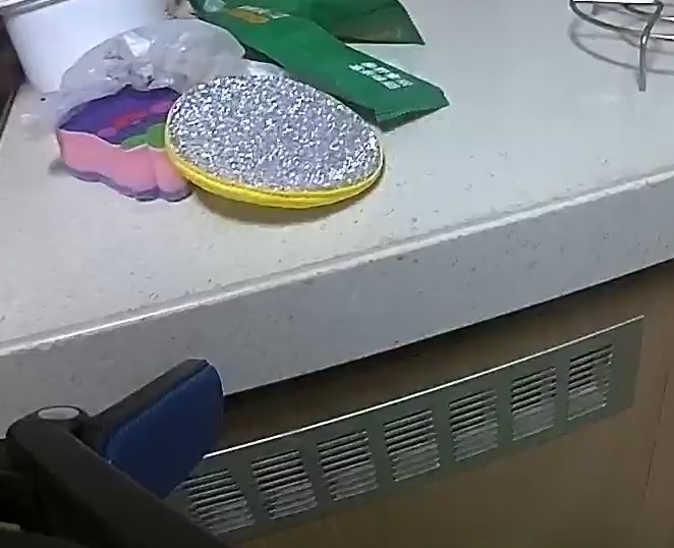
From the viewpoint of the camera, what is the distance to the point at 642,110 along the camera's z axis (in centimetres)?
40.3

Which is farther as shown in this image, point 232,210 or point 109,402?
point 232,210

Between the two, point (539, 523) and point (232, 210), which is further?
point (539, 523)

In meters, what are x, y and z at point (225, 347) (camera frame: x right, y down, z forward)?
(-0.048, 0.032, 0.324)

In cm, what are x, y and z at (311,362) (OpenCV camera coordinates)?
(-1.2, 4.0, 34.1)

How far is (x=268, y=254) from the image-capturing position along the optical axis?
0.338 meters

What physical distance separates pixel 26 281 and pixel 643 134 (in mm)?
327

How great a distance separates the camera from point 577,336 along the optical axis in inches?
16.41

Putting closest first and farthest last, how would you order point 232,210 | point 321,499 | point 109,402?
point 109,402, point 232,210, point 321,499

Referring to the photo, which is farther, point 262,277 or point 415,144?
point 415,144

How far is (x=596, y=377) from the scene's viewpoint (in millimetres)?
443

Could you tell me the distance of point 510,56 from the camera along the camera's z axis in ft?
1.607

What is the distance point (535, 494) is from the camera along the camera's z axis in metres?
0.497

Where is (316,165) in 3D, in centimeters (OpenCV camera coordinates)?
(-1.0, -5.0, 35.2)

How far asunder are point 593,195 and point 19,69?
19.15 inches

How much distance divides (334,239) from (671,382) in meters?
0.270

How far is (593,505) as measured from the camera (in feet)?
1.730

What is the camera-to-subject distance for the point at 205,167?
338 millimetres

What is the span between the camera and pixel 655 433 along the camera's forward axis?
0.497 meters

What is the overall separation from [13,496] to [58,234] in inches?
12.11

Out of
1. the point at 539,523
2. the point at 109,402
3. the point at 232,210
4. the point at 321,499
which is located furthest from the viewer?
the point at 539,523

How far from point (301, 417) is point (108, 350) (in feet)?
0.395

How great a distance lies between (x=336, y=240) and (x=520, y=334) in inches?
4.99
